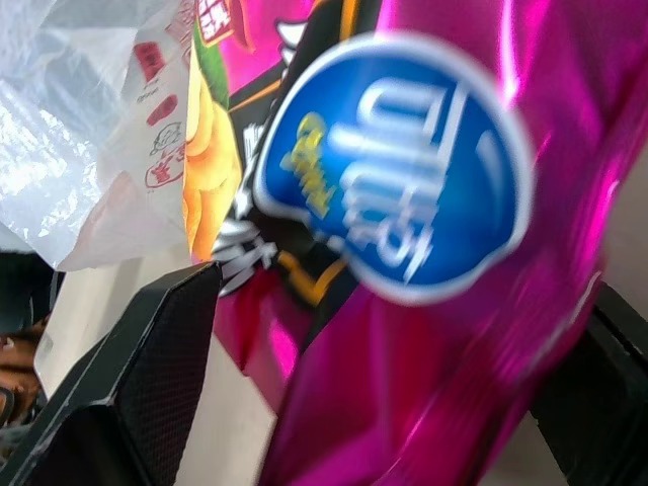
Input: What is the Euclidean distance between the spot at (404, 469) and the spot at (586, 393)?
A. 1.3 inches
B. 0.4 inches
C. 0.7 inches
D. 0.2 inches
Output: A. 1.3 inches
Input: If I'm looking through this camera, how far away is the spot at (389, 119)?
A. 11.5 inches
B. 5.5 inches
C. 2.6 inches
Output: C. 2.6 inches
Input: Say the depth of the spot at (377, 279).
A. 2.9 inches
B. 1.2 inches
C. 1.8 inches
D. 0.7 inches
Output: A. 2.9 inches
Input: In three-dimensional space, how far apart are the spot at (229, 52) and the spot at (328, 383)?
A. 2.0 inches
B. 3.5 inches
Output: B. 3.5 inches
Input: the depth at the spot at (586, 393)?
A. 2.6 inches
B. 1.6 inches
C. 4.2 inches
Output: A. 2.6 inches
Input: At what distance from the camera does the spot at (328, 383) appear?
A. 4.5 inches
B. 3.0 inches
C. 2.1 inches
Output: B. 3.0 inches
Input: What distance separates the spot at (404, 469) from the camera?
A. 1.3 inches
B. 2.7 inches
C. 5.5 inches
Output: B. 2.7 inches
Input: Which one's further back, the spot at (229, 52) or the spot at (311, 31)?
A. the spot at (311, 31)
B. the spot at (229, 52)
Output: B. the spot at (229, 52)
